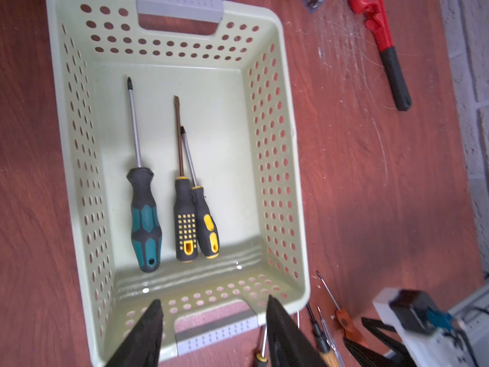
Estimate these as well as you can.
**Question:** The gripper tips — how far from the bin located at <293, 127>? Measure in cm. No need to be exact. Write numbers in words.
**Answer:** Nineteen centimetres.

